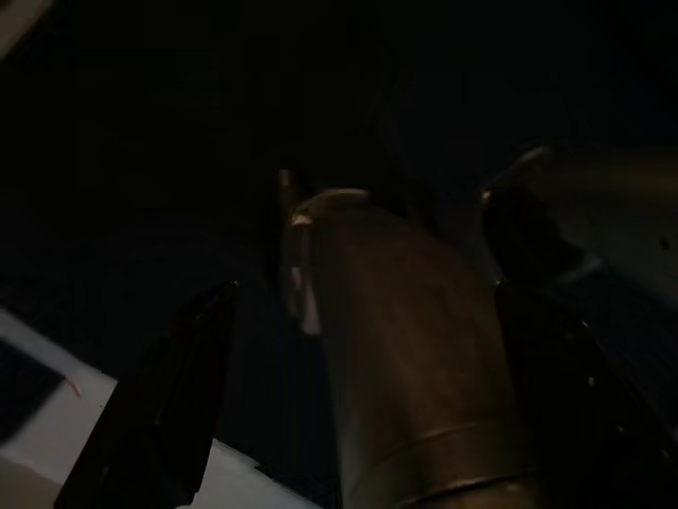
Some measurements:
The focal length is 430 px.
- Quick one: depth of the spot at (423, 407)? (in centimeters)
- Somewhere near 12.1 cm.
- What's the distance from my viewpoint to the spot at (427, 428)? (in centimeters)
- I'd say 11.6 cm.
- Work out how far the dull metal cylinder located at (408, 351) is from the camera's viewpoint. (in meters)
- I'd estimate 0.137 m.
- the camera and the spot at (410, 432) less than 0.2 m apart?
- Yes
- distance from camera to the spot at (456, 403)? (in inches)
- The camera is 4.7 in from the spot at (456, 403).
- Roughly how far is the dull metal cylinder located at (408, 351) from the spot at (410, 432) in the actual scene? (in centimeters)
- Around 2.6 cm, point to point.
